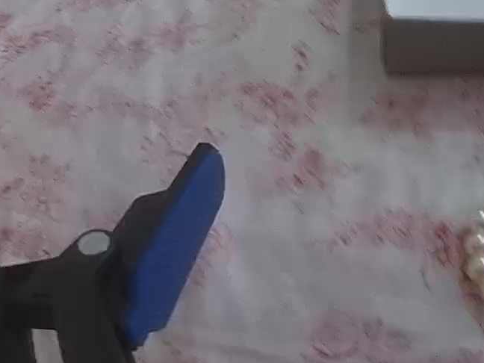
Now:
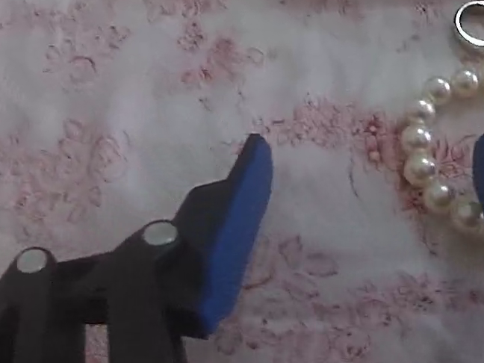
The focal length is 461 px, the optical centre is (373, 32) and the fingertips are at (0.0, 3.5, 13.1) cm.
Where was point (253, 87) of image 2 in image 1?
[341, 196]
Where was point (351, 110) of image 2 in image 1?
[423, 219]
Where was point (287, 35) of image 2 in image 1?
[368, 151]
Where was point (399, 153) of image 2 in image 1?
[463, 254]
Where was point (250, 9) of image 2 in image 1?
[335, 125]
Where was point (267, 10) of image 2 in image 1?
[350, 127]
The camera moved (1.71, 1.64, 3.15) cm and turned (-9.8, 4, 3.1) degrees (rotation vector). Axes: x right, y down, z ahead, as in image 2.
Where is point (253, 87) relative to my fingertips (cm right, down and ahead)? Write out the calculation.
In image 1: (341, 196)
Lens distortion: small
Without the rotation = (341, 196) rotated by (9.8, -4, -3.1) degrees = (317, 115)
Shift in x = 317 - 253 = 64 px
Pixels from centre = 317 - 373 = -56 px
Depth = (focal length × move right - pixels from centre × move ahead) / shift = (461 × 1.71 - (-56) × 3.15) / 64 = (788.31 - (-176.4)) / 64 = 964.71 / 64 = 15.1 cm
Right of the camera = (x - centre x) × depth / focal length = (253 - 373) × 15.1 / 461 = -3.9 cm
Down from the camera = (y - centre y) × depth / focal length = (87 - 32) × 15.1 / 461 = 1.8 cm
Offset = (right, down, depth) - fingertips = (-3.9, 1.8, 15.1) - (0.0, 3.5, 13.1) = (-3.9, -1.7, 2.0) cm
Between the fingers? no
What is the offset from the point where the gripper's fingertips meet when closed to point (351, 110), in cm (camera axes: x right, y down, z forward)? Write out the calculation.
In image 1: (423, 219)
Lens distortion: too large to triangulate
Estimated depth ≈ 14.1 cm
Right of the camera = (x - centre x) × depth / focal length = (351 - 373) × 14.1 / 461 = -0.7 cm
Down from the camera = (y - centre y) × depth / focal length = (110 - 32) × 14.1 / 461 = 2.4 cm
Offset = (right, down, depth) - fingertips = (-0.7, 2.4, 14.1) - (0.0, 3.5, 13.1) = (-0.7, -1.1, 1.0) cm
Between the fingers? maybe
